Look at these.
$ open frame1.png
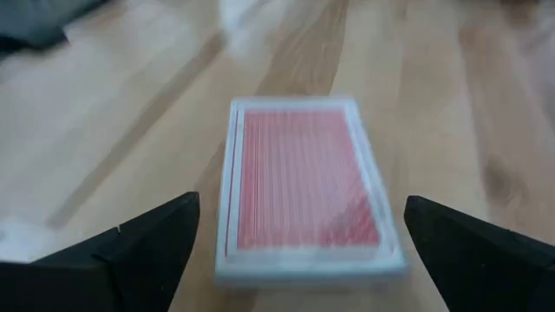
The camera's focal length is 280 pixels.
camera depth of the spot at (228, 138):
15.3 centimetres
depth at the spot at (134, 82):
19.4 centimetres
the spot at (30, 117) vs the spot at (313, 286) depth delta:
6.3 centimetres
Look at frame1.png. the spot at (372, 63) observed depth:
21.2 centimetres
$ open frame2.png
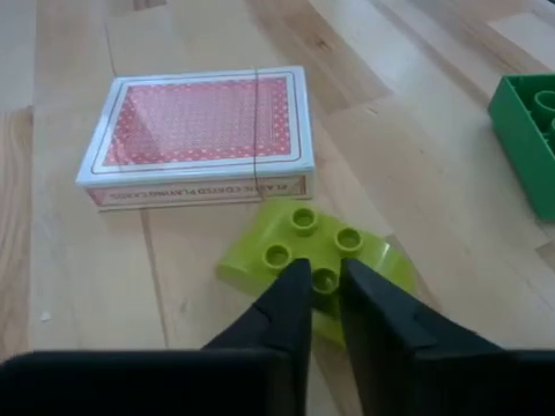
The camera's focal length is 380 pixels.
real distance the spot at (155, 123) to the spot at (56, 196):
5.4 centimetres
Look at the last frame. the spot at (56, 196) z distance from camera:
16.6 centimetres
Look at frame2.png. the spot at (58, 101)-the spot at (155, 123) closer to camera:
the spot at (155, 123)
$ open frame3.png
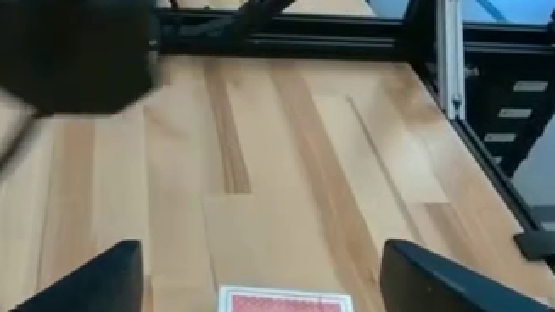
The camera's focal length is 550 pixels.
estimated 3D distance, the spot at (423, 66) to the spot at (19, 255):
49.2 centimetres
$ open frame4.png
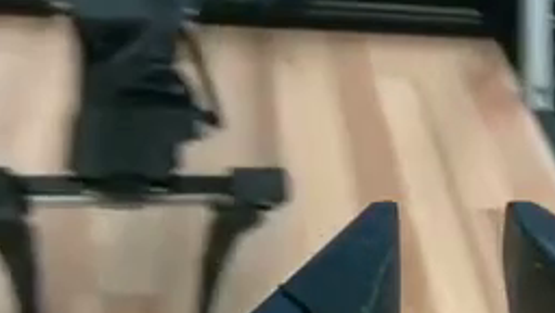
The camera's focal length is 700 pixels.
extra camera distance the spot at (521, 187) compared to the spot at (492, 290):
7.3 centimetres
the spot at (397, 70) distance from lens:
64.3 centimetres
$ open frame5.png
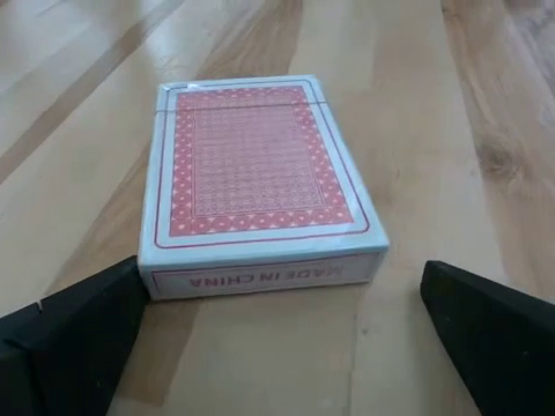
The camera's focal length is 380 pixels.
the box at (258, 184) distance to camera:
11.2 centimetres
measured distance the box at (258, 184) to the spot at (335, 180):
2.3 centimetres
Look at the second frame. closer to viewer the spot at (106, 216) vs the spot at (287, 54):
the spot at (106, 216)
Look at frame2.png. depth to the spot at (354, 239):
11.8 centimetres
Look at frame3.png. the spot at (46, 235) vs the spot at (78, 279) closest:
the spot at (78, 279)
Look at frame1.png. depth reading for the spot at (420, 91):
18.9 centimetres
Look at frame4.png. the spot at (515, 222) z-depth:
9.6 centimetres
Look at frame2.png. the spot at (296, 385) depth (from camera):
6.2 centimetres
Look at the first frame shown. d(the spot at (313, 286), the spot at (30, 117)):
19.2 centimetres
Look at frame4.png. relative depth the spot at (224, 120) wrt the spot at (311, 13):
-9.5 centimetres
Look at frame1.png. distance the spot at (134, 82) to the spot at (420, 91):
19.5 centimetres
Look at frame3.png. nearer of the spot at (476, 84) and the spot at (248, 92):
the spot at (248, 92)
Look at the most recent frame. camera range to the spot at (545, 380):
7.1 centimetres
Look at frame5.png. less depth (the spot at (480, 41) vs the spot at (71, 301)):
the spot at (71, 301)
